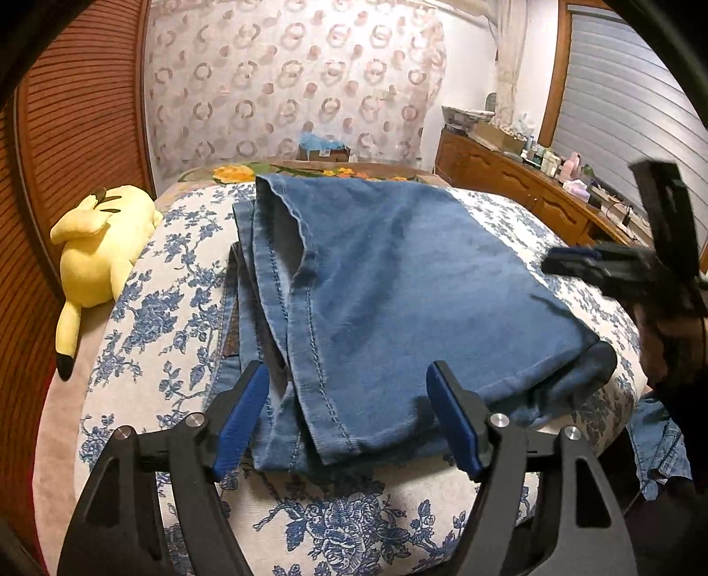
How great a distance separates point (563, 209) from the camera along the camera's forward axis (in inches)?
41.35

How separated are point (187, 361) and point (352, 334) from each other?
0.11m

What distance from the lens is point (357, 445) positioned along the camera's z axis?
10.0cm

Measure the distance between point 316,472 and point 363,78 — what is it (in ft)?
7.18

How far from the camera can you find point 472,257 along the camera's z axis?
20.3 cm

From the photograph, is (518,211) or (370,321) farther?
(518,211)

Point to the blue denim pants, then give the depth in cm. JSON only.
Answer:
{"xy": [398, 288], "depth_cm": 17.0}

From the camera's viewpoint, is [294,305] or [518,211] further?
[518,211]

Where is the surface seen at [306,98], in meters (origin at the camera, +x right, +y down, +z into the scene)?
(-0.289, -1.411, 1.548)

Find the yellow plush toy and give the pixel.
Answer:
(95, 248)

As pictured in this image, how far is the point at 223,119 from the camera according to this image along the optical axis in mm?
1471

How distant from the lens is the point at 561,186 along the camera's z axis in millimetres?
1122

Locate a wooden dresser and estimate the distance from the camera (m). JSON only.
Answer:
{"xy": [522, 195], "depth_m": 1.304}

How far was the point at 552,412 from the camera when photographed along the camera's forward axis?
0.14m

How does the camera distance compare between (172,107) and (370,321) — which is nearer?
(370,321)

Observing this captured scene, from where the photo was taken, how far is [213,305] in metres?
0.20

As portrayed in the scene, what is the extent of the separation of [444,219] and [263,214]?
0.16m

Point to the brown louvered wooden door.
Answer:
(80, 111)

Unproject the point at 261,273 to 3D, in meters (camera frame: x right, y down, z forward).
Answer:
(-0.053, -0.015, 0.161)

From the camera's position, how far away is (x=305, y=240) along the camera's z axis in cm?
16.1

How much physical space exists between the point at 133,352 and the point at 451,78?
8.226 feet
